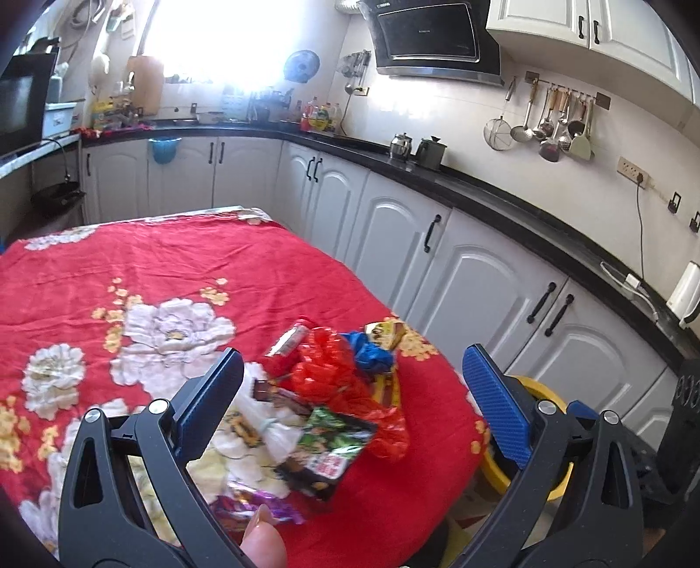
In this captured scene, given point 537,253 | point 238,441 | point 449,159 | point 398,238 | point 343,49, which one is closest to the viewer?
point 238,441

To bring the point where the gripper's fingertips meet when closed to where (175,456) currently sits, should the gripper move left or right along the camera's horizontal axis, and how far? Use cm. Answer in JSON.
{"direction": "left", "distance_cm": 4.4}

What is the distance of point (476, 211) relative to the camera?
663 millimetres

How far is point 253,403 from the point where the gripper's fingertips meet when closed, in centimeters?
14.0

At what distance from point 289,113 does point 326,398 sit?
7.013 feet

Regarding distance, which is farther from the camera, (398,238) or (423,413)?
(398,238)

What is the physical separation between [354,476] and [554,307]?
61.6 centimetres

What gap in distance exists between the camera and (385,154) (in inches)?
48.69

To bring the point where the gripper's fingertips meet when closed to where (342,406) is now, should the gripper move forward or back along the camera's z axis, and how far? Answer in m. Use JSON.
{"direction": "forward", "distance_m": 0.101}

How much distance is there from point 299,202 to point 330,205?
29.8cm

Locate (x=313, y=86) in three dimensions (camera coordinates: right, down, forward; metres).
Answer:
(-0.298, -1.589, 1.809)

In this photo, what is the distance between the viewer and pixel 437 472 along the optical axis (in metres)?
0.214

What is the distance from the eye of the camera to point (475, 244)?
0.698m

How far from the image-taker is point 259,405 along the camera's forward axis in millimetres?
209

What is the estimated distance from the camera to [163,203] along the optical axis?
123.2cm

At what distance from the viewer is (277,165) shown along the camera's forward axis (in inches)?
61.50

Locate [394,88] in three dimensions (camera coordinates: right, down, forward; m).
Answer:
(0.295, -1.248, 1.433)

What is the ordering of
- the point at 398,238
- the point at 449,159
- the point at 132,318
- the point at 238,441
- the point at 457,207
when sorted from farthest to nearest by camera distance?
the point at 449,159, the point at 398,238, the point at 457,207, the point at 132,318, the point at 238,441

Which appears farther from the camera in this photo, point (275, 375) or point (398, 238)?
point (398, 238)

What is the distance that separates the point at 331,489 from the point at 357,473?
0.067m

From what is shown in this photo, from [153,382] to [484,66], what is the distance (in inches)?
61.03

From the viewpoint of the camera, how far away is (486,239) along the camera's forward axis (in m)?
0.667

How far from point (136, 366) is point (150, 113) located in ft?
6.461

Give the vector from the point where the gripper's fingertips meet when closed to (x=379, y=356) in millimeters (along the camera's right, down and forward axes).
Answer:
(31, 45, 136)

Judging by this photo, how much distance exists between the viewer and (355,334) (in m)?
0.299

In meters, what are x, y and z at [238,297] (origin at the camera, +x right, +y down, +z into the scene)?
(-0.162, 0.028, 0.369)

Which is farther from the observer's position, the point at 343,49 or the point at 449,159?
the point at 343,49
